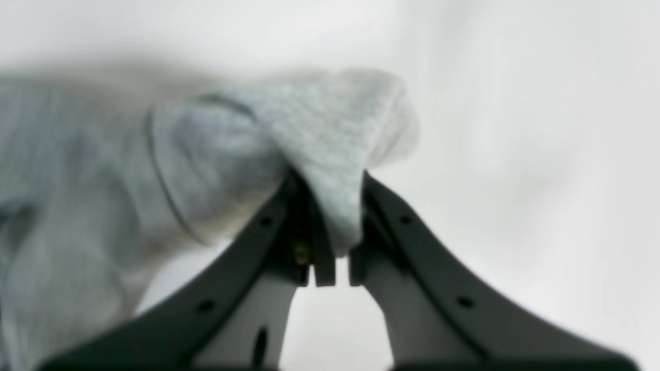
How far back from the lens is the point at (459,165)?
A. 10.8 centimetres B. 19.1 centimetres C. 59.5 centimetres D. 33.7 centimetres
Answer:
B
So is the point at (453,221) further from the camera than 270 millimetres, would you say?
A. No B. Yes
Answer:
A
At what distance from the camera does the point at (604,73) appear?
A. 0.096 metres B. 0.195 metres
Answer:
B
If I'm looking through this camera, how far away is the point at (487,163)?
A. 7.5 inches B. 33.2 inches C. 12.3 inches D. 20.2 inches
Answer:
A
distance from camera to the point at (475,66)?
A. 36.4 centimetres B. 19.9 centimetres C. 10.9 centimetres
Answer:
B
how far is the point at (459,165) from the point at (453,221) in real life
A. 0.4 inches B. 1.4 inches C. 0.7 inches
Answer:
B
